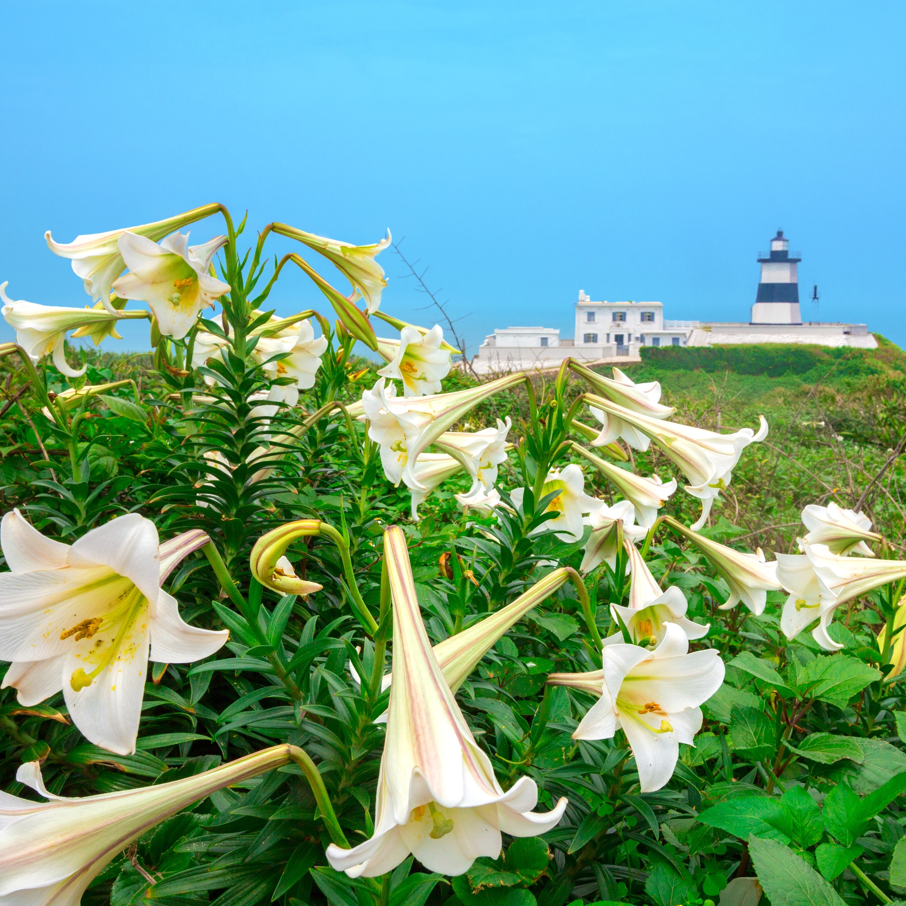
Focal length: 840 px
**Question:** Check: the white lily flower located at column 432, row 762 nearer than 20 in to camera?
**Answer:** Yes

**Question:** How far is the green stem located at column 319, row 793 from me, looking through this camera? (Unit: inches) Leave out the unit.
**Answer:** 14.4

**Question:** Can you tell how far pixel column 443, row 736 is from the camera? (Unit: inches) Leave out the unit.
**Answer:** 14.1

